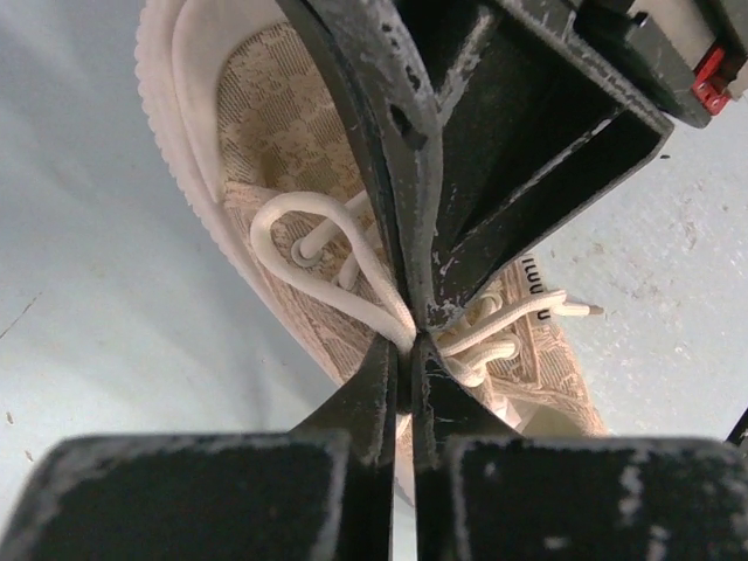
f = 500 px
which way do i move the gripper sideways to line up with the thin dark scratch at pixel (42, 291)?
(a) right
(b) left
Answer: (b) left
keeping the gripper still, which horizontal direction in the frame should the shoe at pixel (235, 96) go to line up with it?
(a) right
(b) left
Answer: (a) right
